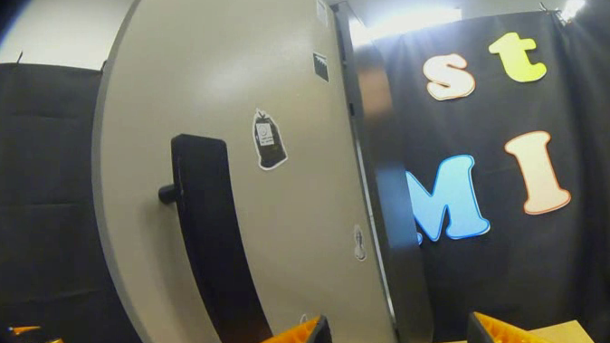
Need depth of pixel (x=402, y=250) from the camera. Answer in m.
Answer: Looks like 0.453 m.
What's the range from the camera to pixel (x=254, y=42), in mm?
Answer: The depth is 243 mm.
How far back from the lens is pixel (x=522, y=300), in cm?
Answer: 59.5 cm or so.
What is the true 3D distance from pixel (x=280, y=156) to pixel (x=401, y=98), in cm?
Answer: About 91.5 cm apart.
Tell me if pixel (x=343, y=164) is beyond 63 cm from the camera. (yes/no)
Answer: No
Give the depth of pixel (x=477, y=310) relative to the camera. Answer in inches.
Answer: That's 25.9 in.
